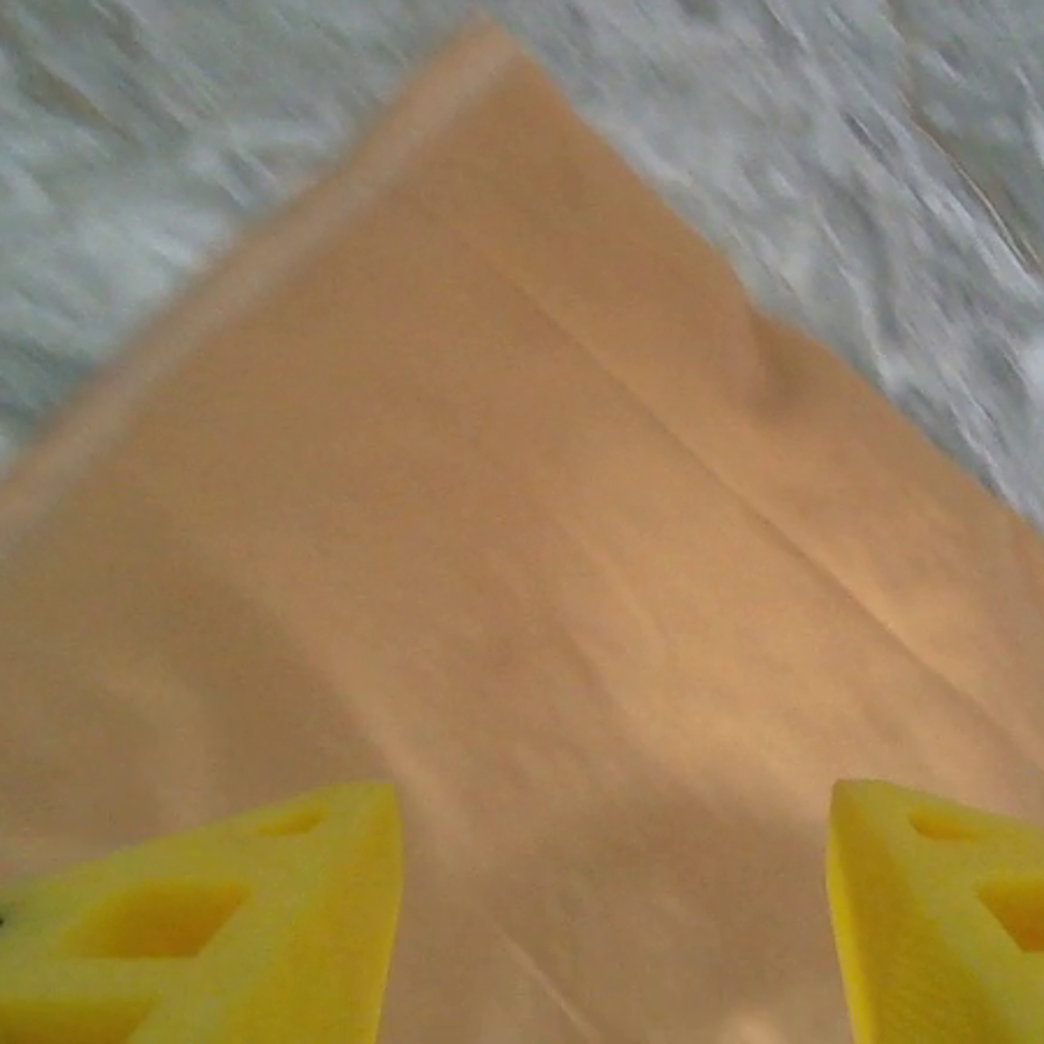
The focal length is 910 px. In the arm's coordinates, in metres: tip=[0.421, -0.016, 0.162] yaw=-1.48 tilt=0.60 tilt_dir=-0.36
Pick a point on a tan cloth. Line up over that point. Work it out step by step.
Tan cloth: at (462, 504)
Going straight down, the gripper lands at: (449, 677)
Gap right in the picture ≈ 0.003 m
Gap up in the picture ≈ 0.044 m
Picture right, in the arm's axes = (cos(yaw), sin(yaw)) = (cos(-1.48), sin(-1.48)) = (0.091, -0.996)
Picture up, in the arm's axes = (-sin(yaw), cos(yaw)) = (0.996, 0.091)
Move = gap right · picture right + gap up · picture up = 0.003 · (0.091, -0.996) + 0.044 · (0.996, 0.091) = (0.044, 0.001) m
Target = tip + move = (0.421, -0.016) + (0.044, 0.001) = (0.465, -0.015) m
Length of the move = √(0.044² + 0.001²) = 0.044 m
Lined up before moving (within 0.02 m)? 0.044 ≥ 0.02, so no
